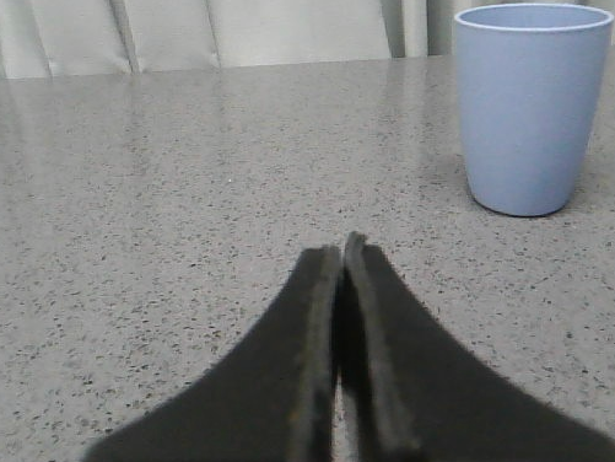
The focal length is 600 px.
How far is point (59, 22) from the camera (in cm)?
64.6
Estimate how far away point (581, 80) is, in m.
0.291
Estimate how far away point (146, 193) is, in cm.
37.8
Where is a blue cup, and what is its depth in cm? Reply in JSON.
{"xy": [530, 59], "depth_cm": 28.5}
